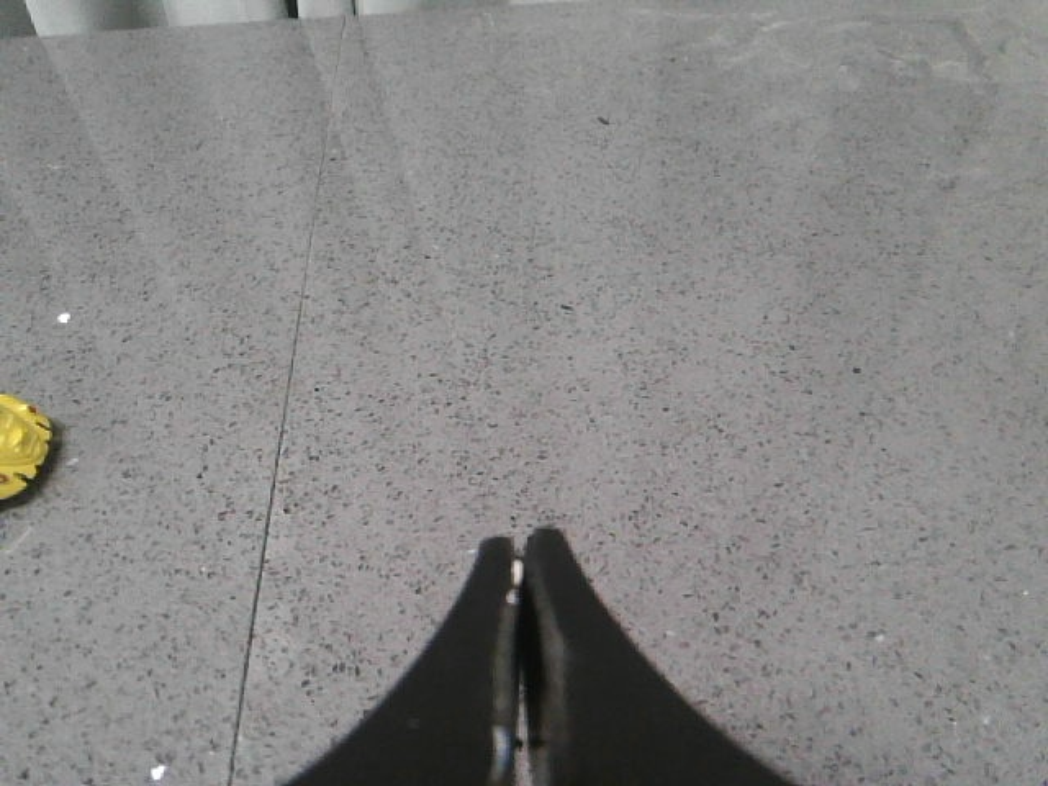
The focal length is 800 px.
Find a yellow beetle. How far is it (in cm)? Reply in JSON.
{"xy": [30, 454], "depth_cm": 30.4}
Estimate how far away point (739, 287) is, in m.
0.378
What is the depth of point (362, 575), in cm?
27.7
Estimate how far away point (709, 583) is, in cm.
27.0
